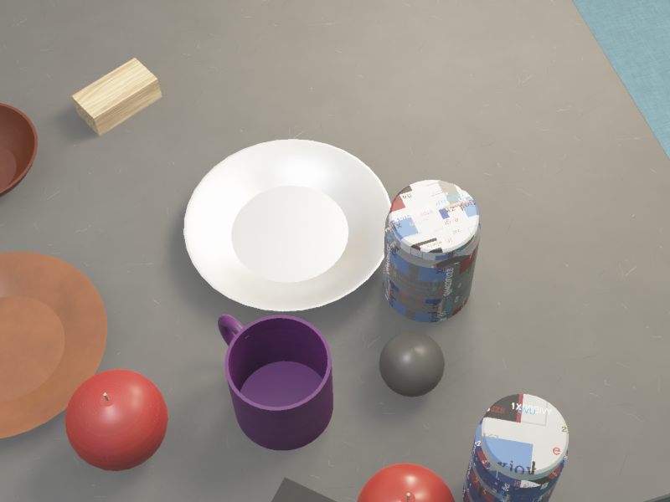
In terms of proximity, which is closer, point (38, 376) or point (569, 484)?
point (569, 484)

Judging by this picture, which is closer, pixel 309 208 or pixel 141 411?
pixel 141 411

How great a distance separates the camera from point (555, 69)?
3.672 ft

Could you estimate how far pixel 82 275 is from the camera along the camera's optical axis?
96.6 cm

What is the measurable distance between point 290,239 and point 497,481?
1.138 ft

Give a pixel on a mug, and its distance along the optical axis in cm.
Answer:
[278,378], 91.8 cm

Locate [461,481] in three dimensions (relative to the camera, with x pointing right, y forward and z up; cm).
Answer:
(10.6, 86.7, -19.3)

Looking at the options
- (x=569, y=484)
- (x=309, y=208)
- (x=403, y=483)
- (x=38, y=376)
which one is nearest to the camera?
(x=403, y=483)

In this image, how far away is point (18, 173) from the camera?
104.6cm

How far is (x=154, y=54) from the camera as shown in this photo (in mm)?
1143

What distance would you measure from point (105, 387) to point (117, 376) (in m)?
0.01

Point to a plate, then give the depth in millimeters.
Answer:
(287, 225), 1009 millimeters

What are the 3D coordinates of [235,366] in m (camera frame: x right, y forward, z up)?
(-0.084, 0.875, -0.097)

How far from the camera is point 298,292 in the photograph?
0.96m

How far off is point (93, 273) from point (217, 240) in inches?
4.80

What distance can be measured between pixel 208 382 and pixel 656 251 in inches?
17.33

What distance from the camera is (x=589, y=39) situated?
3.747 ft

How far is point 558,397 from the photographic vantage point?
907 millimetres

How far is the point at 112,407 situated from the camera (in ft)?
2.71
